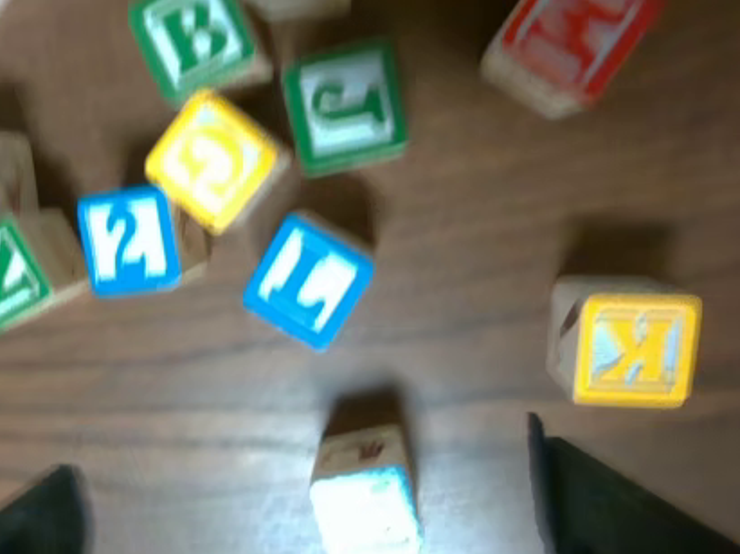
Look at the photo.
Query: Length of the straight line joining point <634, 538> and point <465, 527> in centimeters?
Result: 15.7 centimeters
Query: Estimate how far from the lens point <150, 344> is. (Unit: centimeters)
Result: 20.7 centimeters
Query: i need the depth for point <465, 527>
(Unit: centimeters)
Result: 21.5 centimeters
